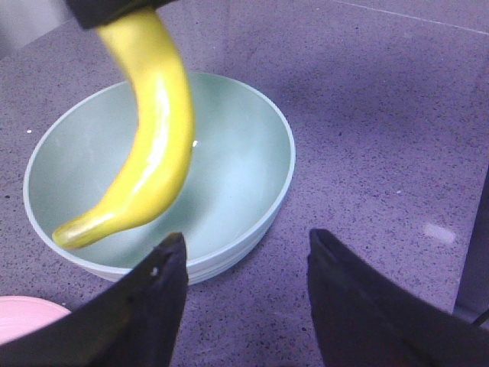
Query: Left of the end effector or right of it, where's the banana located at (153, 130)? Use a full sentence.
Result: Relative to the end effector, the banana located at (153, 130) falls on the left.
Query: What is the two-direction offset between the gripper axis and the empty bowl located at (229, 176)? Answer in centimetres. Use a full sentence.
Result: The gripper should go 1.1 cm to the left and 6.2 cm down.
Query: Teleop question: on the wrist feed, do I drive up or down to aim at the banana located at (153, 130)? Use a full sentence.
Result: To aim directly at the banana located at (153, 130), the end effector must shift, in its own camera frame, up.
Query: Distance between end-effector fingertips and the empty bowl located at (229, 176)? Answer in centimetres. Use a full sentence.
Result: Right now, the empty bowl located at (229, 176) is 24.6 cm from the gripper tips.
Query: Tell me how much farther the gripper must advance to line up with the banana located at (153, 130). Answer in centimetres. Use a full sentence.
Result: In the gripper's forward direction, the gap from the tips to the banana located at (153, 130) measures 8.7 cm.
